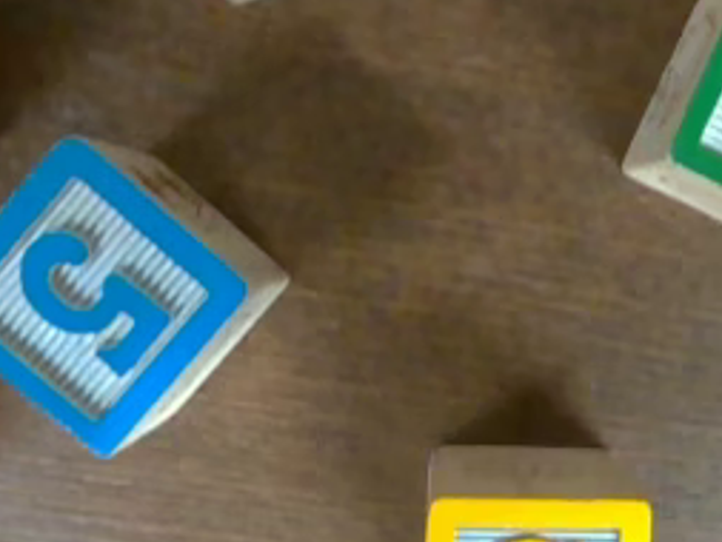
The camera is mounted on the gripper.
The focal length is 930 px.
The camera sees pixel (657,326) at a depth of 145 millimeters.
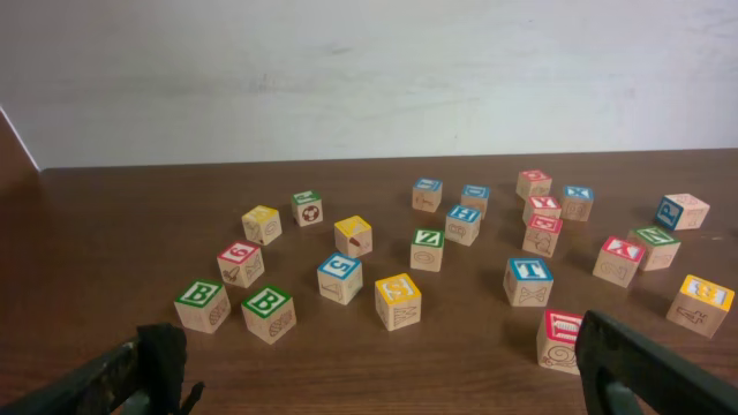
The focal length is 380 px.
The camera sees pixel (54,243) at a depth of 439 millimeters.
